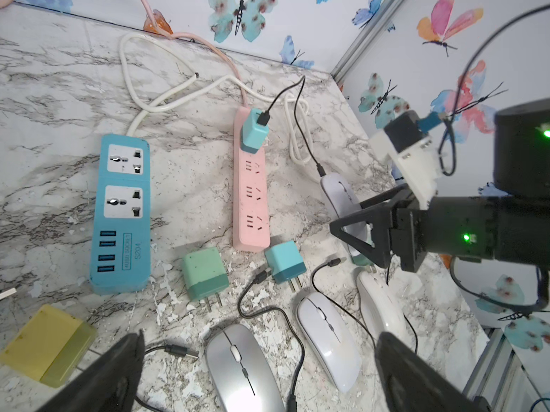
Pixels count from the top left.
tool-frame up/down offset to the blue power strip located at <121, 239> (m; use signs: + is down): +0.039
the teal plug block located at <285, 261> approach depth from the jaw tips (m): 0.180
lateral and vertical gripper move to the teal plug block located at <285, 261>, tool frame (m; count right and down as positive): (+0.040, +0.107)
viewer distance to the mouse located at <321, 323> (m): 0.294
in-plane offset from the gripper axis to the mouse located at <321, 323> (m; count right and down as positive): (+0.082, +0.164)
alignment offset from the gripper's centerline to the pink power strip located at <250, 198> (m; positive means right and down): (-0.006, +0.047)
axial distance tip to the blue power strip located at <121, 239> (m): 0.126
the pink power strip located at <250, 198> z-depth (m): 0.321
